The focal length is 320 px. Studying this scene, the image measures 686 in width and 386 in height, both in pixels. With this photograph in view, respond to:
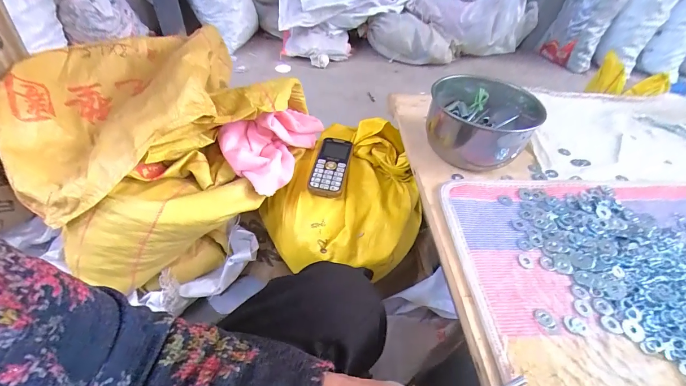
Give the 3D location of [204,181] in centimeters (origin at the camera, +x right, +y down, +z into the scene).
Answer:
(-21.3, -1.8, 49.3)

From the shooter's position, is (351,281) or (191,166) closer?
(351,281)

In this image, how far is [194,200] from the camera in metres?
0.466

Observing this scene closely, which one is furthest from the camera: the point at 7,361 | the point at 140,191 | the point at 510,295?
the point at 140,191

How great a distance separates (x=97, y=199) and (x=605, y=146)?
0.827m

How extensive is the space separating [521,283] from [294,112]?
1.432ft

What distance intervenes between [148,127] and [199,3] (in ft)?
4.351

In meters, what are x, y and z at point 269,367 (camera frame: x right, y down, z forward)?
(-0.065, 0.153, 0.282)

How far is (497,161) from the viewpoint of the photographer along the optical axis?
1.603ft

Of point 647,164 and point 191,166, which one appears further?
point 647,164

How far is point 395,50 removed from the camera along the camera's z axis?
1970 mm

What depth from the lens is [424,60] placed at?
2.166 m

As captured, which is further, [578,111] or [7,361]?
[578,111]

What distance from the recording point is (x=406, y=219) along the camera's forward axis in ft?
1.711

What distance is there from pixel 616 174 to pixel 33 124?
88.6cm

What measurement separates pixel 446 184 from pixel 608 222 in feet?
0.722

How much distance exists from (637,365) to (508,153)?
0.288 meters

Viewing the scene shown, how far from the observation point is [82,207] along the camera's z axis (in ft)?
1.381

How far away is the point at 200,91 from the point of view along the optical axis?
442 millimetres

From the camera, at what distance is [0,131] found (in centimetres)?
41.3

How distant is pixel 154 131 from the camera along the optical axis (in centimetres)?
40.9

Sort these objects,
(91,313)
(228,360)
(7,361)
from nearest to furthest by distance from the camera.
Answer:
(7,361) < (91,313) < (228,360)

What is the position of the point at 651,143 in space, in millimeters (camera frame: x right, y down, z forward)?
(602, -96, 624)
